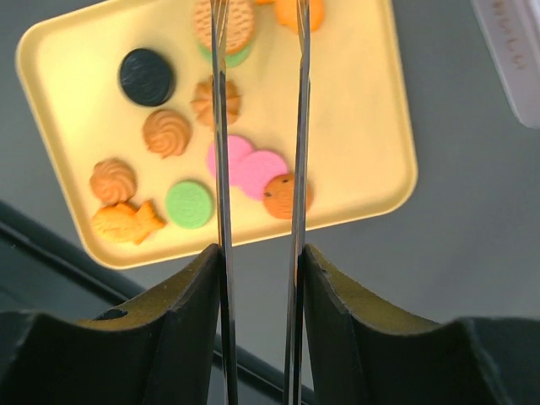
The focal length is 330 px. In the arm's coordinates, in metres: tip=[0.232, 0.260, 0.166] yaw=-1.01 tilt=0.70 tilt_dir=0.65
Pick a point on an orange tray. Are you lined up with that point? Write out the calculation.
Orange tray: pixel (70, 55)
Where the gripper would land if it went straight down: (274, 202)
Offset right in the picture ≈ -0.177 m
Offset up in the picture ≈ 0.122 m
Picture right, in the arm's axes = (cos(yaw), sin(yaw)) = (cos(-1.01), sin(-1.01)) = (0.532, -0.847)
Picture up, in the arm's axes = (-sin(yaw), cos(yaw)) = (0.847, 0.532)
Move = offset right · picture right + offset up · picture up = -0.177 · (0.532, -0.847) + 0.122 · (0.847, 0.532) = (0.009, 0.215) m
Target = tip + move = (0.232, 0.260) + (0.009, 0.215) = (0.241, 0.475) m
Distance to move = √(0.009² + 0.215²) = 0.215 m
Lined up (within 0.02 m)? 0.215 ≥ 0.02, so no
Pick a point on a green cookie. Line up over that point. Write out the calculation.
Green cookie: pixel (188, 200)
Where the gripper would land if it went straight down: (274, 202)
Offset right in the picture ≈ -0.077 m
Offset up in the picture ≈ -0.001 m
Picture right, in the arm's axes = (cos(yaw), sin(yaw)) = (cos(-1.01), sin(-1.01)) = (0.532, -0.847)
Picture up, in the arm's axes = (-sin(yaw), cos(yaw)) = (0.847, 0.532)
Move = offset right · picture right + offset up · picture up = -0.077 · (0.532, -0.847) + (-0.001) · (0.847, 0.532) = (-0.042, 0.065) m
Target = tip + move = (0.232, 0.260) + (-0.042, 0.065) = (0.190, 0.325) m
Distance to move = √((-0.042)² + 0.065²) = 0.077 m
Lined up before the move (within 0.02 m)? 0.077 ≥ 0.02, so no
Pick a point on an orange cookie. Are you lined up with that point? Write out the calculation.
Orange cookie: pixel (121, 224)
Where the gripper would land if it went straight down: (274, 202)
Offset right in the picture ≈ -0.137 m
Offset up in the picture ≈ -0.023 m
Picture right, in the arm's axes = (cos(yaw), sin(yaw)) = (cos(-1.01), sin(-1.01)) = (0.532, -0.847)
Picture up, in the arm's axes = (-sin(yaw), cos(yaw)) = (0.847, 0.532)
Move = offset right · picture right + offset up · picture up = -0.137 · (0.532, -0.847) + (-0.023) · (0.847, 0.532) = (-0.092, 0.104) m
Target = tip + move = (0.232, 0.260) + (-0.092, 0.104) = (0.140, 0.364) m
Distance to move = √((-0.092)² + 0.104²) = 0.139 m
Lined up (within 0.02 m)? 0.139 ≥ 0.02, so no
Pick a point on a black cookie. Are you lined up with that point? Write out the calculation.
Black cookie: pixel (147, 76)
Where the gripper would land if it went straight down: (274, 202)
Offset right in the picture ≈ -0.105 m
Offset up in the picture ≈ 0.101 m
Picture right, in the arm's axes = (cos(yaw), sin(yaw)) = (cos(-1.01), sin(-1.01)) = (0.532, -0.847)
Picture up, in the arm's axes = (-sin(yaw), cos(yaw)) = (0.847, 0.532)
Move = offset right · picture right + offset up · picture up = -0.105 · (0.532, -0.847) + 0.101 · (0.847, 0.532) = (0.030, 0.143) m
Target = tip + move = (0.232, 0.260) + (0.030, 0.143) = (0.262, 0.403) m
Distance to move = √(0.030² + 0.143²) = 0.146 m
Lined up (within 0.02 m)? 0.146 ≥ 0.02, so no
